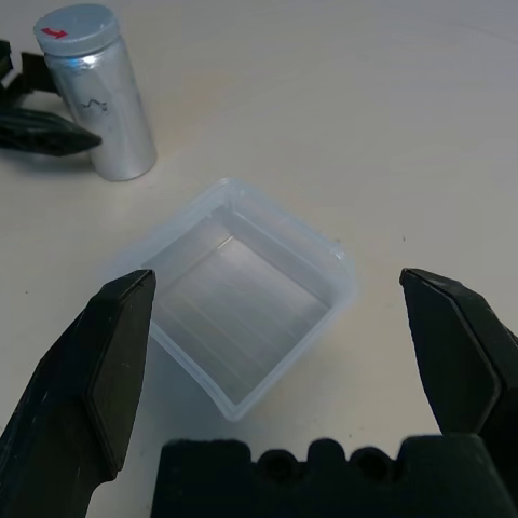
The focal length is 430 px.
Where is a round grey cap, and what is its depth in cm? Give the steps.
Pixel: (63, 38)
Edge pixels: (37, 40), (117, 20)
Apparent span = sqrt((117 - 37)^2 + (40 - 20)^2) = 82 px
Real span: about 5.2 cm
Depth = focal length * real span / apparent span = 430 * 5.2 / 82 = 27.3 cm
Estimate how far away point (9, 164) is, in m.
0.374
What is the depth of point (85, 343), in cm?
8.6
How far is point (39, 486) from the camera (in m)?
0.065
